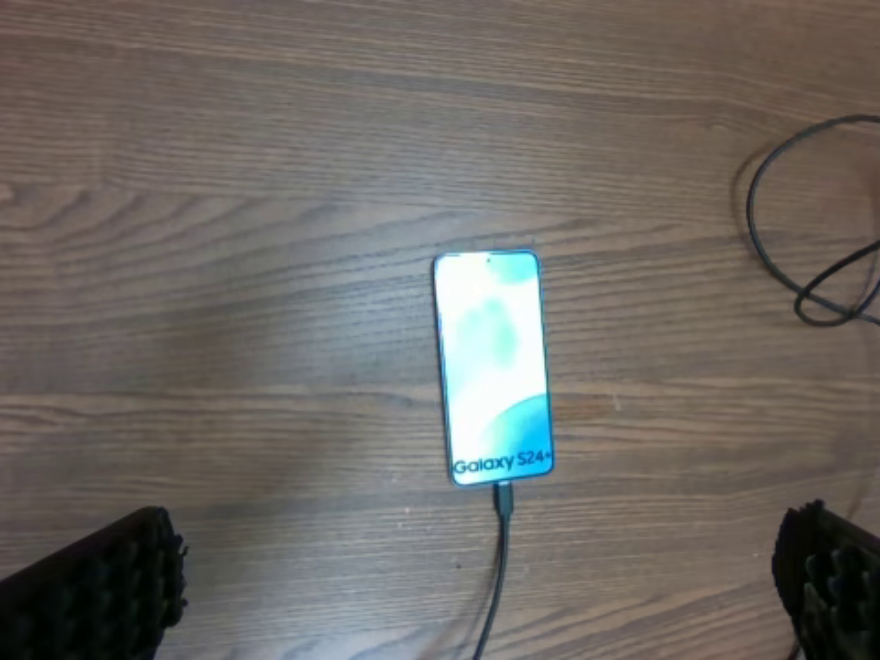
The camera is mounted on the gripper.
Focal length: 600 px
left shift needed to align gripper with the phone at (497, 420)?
No.
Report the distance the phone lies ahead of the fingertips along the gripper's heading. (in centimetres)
27.1
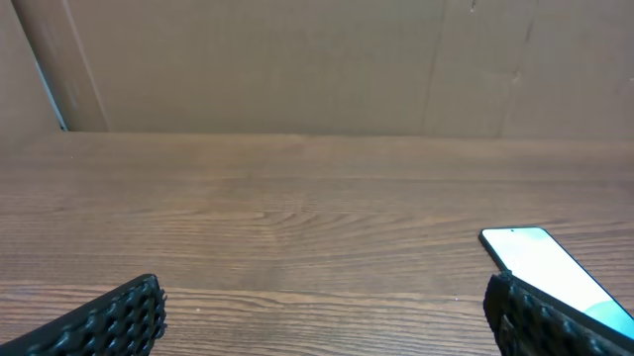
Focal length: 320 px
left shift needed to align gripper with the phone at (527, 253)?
No.
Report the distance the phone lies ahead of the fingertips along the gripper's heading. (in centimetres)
19.2
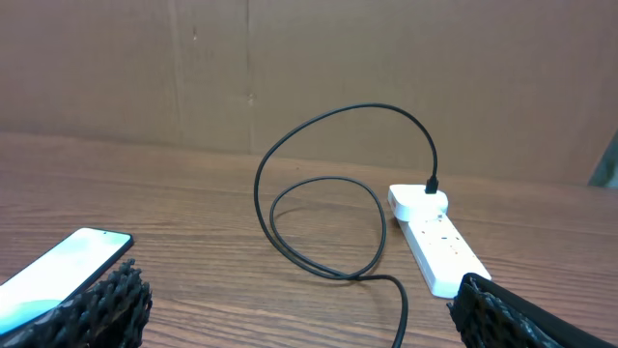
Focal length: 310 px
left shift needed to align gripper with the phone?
Yes.
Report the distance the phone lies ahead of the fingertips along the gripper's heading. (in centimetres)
17.8
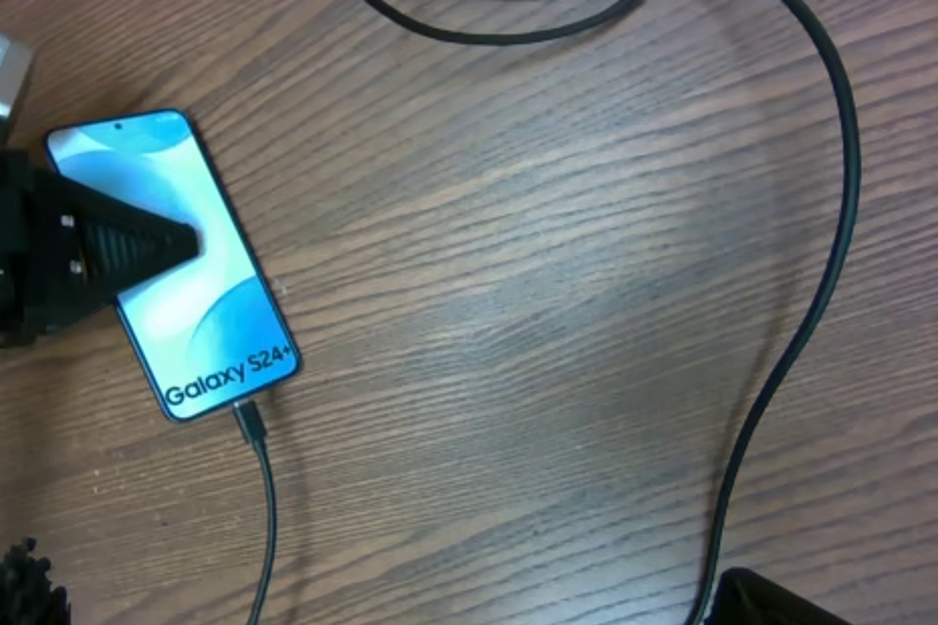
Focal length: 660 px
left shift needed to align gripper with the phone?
Yes.
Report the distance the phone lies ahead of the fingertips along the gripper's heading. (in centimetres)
24.8
